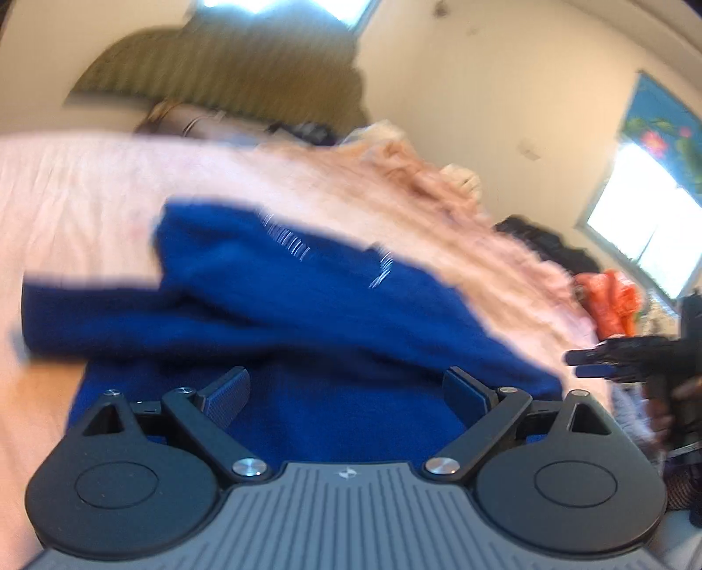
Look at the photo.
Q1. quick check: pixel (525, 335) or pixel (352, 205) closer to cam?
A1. pixel (525, 335)

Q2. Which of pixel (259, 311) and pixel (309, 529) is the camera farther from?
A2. pixel (259, 311)

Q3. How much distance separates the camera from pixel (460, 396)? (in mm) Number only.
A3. 117

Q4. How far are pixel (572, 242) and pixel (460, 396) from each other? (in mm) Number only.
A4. 2428

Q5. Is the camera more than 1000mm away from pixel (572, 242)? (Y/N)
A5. Y

